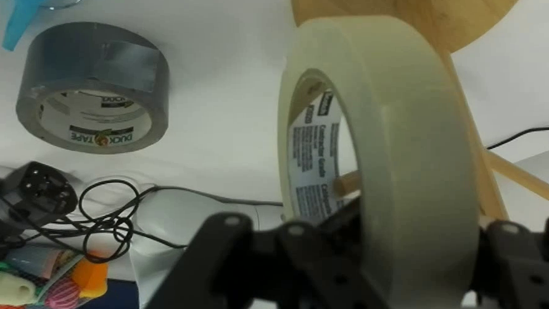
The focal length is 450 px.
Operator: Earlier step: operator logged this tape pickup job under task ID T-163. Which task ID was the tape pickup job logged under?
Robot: Task ID T-163
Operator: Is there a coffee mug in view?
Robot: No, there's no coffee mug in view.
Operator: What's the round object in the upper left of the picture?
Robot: A roll of duct tape
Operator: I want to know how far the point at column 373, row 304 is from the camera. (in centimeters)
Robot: 8.9
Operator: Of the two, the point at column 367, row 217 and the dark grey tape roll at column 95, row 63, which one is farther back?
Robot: dark grey tape roll at column 95, row 63
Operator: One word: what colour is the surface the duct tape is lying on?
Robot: White
